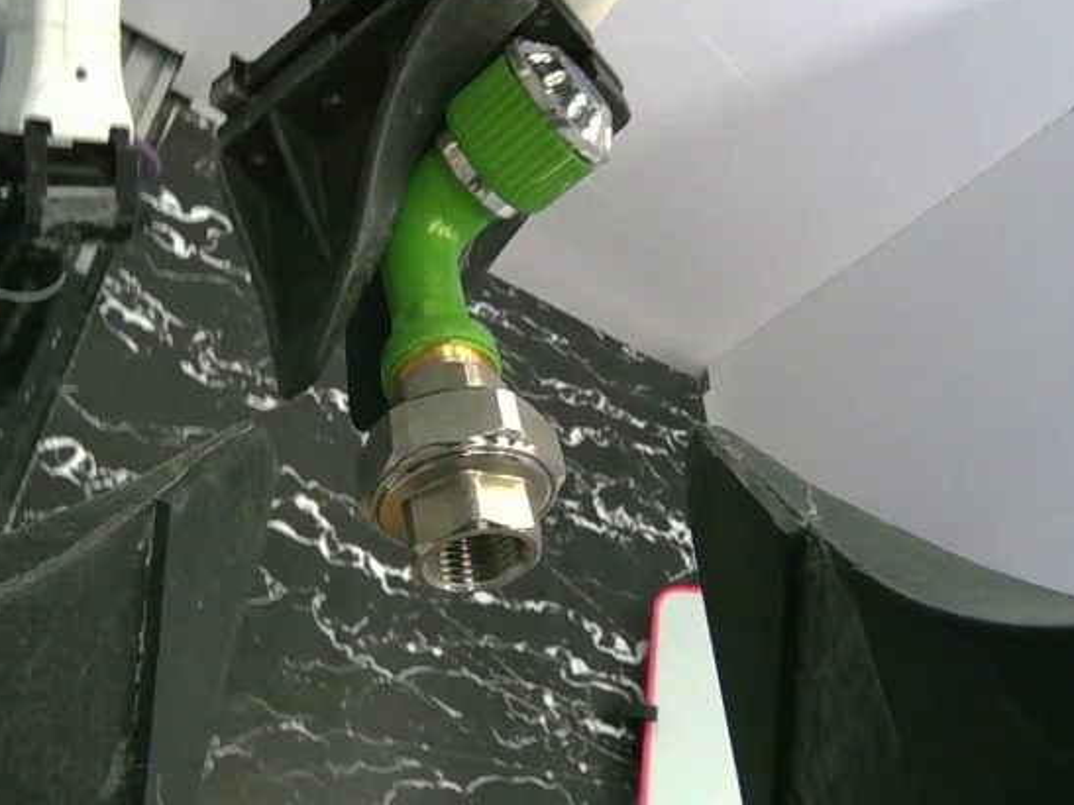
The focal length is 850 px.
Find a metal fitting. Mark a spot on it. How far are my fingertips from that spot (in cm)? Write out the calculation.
Where the fingertips would meet: at (474, 443), depth ≈ 14.9 cm
Metal fitting: at (464, 456), depth ≈ 16.1 cm
Ahead = object depth - fingertip depth = 16.1 - 14.9 = 1.2 cm
Right of the fingertips ≈ -0.3 cm
Down from the fingertips ≈ 0.4 cm
Total distance = sqrt(ahead^2 + right^2 + down^2) = sqrt(1.2^2 + (-0.3)^2 + 0.4^2) = 1.3 cm
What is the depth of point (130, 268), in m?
0.647
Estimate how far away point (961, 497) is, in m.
0.801
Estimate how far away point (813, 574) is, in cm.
8.6
